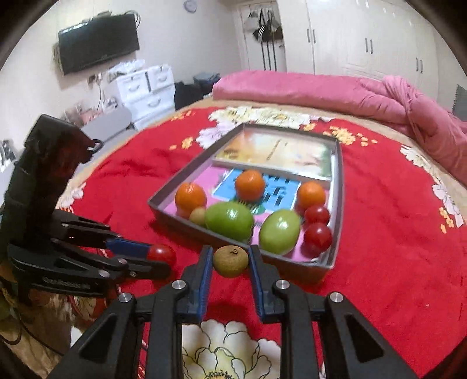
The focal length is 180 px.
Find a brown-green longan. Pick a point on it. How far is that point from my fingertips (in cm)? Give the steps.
Where the fingertips would meet: at (233, 253), depth: about 12.9 cm
Brown-green longan: at (231, 261), depth: about 10.7 cm
Ahead = object depth - fingertip depth = 10.7 - 12.9 = -2.2 cm
Right of the fingertips: about -0.2 cm
Down from the fingertips: about -0.1 cm
Total distance = sqrt(ahead^2 + right^2 + down^2) = sqrt((-2.2)^2 + (-0.2)^2 + (-0.1)^2) = 2.2 cm
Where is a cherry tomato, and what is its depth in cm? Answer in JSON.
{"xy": [162, 253], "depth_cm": 15.6}
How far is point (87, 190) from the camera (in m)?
0.30
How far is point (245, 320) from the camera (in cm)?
13.7
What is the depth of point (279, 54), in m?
2.23
